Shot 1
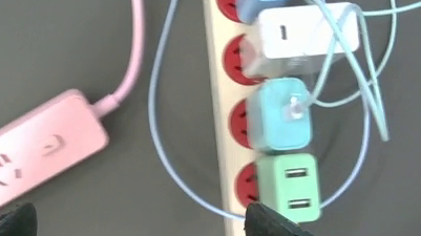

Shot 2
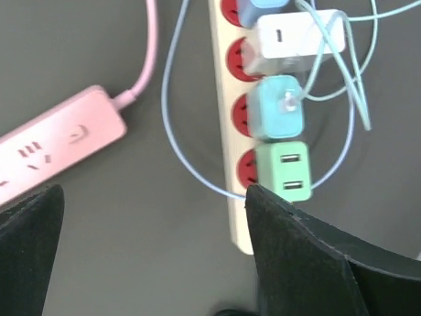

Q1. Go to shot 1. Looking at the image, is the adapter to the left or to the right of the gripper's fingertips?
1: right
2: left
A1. 1

